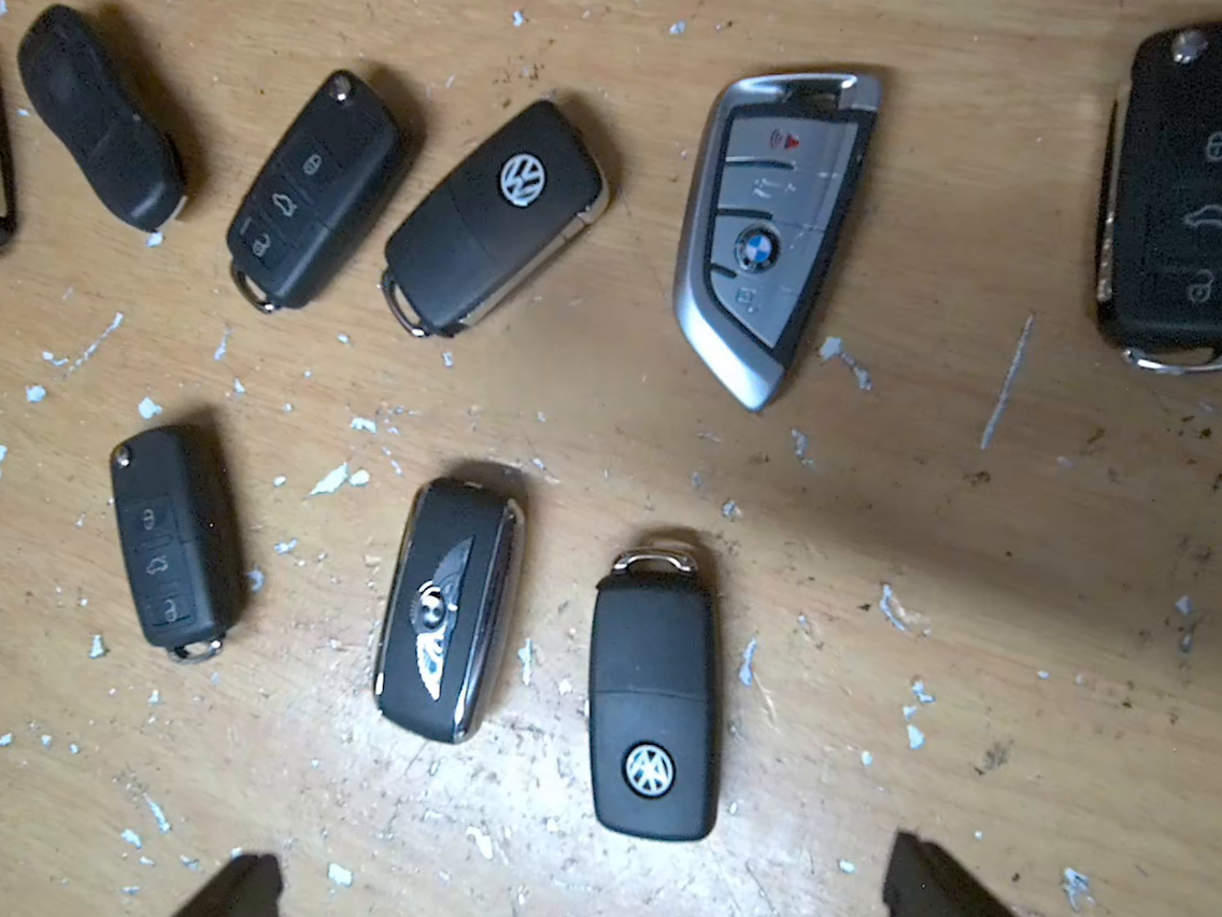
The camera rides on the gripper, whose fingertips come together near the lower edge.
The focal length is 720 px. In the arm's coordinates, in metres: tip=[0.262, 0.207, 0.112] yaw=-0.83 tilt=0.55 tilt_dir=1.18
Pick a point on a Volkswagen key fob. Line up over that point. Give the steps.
Volkswagen key fob: pixel (652, 709)
Where the gripper would land: (660, 705)
Offset right in the picture ~ -0.002 m
Offset up in the picture ~ -0.001 m
Picture right, in the arm's axes = (cos(yaw), sin(yaw)) = (cos(-0.83), sin(-0.83)) = (0.675, -0.738)
Picture up, in the arm's axes = (-sin(yaw), cos(yaw)) = (0.738, 0.675)
Move = offset right * picture right + offset up * picture up = -0.002 * (0.675, -0.738) + (-0.001) * (0.738, 0.675) = (-0.002, 0.001) m
Target = tip + move = (0.262, 0.207) + (-0.002, 0.001) = (0.260, 0.208) m
Length of the move = sqrt((-0.002)**2 + 0.001**2) = 0.002 m
Already lined up (within 0.02 m)? 0.002 < 0.02, so yes
